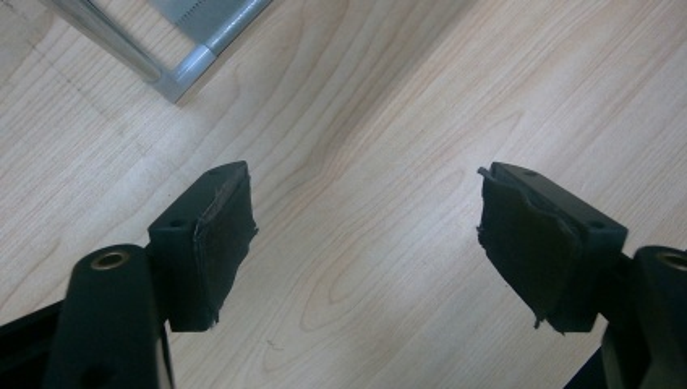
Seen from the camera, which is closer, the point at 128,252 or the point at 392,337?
the point at 128,252

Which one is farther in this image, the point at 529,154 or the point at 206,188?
the point at 529,154

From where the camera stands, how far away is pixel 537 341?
0.198 metres

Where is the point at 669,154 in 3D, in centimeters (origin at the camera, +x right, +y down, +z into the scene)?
(19.2, -2.4, 20.5)

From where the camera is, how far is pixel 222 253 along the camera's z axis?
8.6 cm

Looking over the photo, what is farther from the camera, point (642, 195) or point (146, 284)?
point (642, 195)

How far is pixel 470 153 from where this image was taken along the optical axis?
20.0cm

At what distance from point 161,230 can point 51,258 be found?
0.171m

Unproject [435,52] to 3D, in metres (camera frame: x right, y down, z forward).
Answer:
(0.053, -0.082, 0.202)

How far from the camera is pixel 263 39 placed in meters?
0.199

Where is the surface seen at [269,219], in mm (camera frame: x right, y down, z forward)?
(-41, 14, 194)

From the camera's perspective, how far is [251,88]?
0.647ft

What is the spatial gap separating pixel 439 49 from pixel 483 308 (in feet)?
0.492

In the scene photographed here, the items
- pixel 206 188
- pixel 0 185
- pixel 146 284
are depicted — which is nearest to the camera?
pixel 146 284

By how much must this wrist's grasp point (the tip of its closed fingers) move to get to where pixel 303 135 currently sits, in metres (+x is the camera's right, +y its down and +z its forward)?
(-0.027, -0.029, 0.089)

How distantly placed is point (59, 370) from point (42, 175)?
0.193m

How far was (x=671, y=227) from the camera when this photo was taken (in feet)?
0.668

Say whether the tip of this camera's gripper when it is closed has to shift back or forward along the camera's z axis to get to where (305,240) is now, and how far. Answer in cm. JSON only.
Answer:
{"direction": "forward", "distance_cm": 8.7}

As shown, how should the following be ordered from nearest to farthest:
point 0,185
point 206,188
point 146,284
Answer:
point 146,284
point 206,188
point 0,185

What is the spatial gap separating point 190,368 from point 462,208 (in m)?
0.174

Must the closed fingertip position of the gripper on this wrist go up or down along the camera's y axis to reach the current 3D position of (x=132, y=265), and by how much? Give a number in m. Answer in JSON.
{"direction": "down", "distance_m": 0.019}

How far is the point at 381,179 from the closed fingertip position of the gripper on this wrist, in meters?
0.092

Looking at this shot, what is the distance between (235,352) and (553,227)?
0.570 ft

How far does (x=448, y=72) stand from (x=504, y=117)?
1.65 inches

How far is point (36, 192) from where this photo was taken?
7.48 inches

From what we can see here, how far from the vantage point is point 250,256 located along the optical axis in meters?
0.193

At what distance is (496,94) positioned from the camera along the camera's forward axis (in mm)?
203
